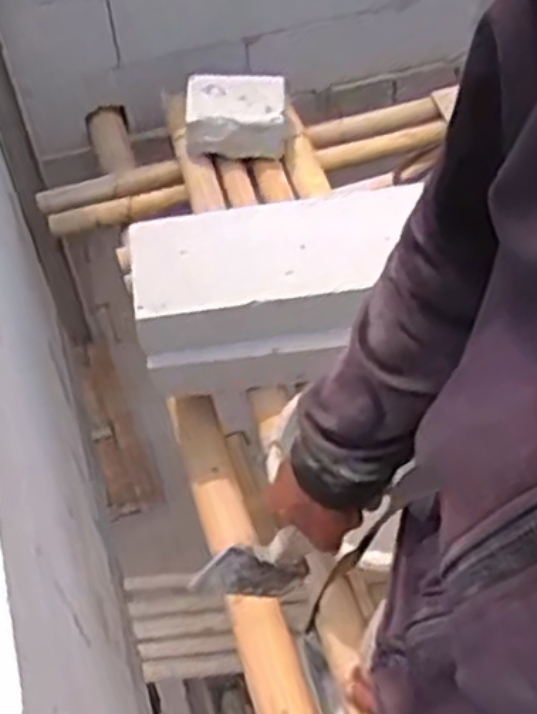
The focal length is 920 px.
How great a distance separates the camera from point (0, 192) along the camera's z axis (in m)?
1.917

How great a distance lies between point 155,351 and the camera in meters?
1.453

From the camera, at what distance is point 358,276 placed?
141.4 centimetres

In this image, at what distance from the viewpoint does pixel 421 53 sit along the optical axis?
216.0 cm

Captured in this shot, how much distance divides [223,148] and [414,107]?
455 millimetres

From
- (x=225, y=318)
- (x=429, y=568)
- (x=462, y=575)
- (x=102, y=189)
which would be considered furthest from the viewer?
(x=102, y=189)

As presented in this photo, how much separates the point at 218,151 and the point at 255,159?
0.251ft

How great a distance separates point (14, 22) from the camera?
5.734 feet

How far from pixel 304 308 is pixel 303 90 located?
2.964 ft

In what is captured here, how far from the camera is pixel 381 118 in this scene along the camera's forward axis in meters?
1.941

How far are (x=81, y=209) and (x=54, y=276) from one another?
461mm

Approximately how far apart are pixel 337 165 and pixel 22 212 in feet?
2.325

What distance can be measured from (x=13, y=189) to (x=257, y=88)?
58.9cm

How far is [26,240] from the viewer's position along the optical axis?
2.006 metres

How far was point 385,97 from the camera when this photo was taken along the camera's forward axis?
7.356 feet

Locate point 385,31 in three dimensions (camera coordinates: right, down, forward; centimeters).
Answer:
(26.8, -74.1, 203.8)

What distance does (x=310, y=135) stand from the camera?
1891 mm

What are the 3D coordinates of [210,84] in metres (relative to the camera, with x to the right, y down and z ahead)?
(-0.114, -0.546, 1.788)

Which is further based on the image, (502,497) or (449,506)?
(449,506)

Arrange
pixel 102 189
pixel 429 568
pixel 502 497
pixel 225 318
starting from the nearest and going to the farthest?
pixel 502 497
pixel 429 568
pixel 225 318
pixel 102 189

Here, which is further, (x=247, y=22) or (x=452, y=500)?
(x=247, y=22)

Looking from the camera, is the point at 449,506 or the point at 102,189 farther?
the point at 102,189

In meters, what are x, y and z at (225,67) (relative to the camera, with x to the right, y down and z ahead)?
(-0.097, -0.656, 2.021)
